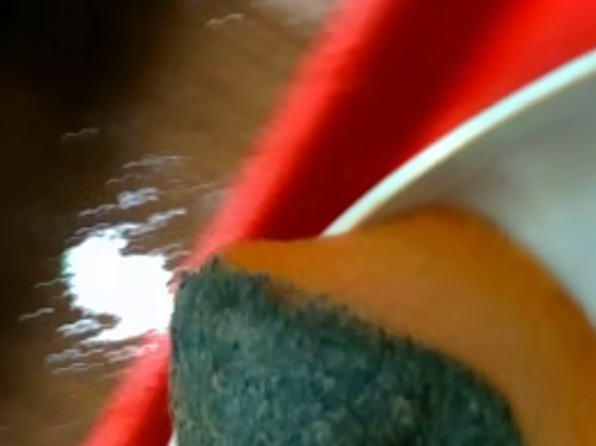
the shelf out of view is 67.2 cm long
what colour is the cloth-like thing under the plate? bright red
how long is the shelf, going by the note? 67.2 cm
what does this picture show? it's a close-up of an orange and dark grey-green object, maybe a sponge, by the edge of a white dish with something red beneath it.
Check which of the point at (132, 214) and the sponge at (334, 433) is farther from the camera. point at (132, 214)
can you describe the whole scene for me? a blurry close-up shows an orange object with a dark, rough, greyish-green side, resting by the rim of a white plate or bowl. there's something red underneath, and a brown surface with a bright glare on the left.
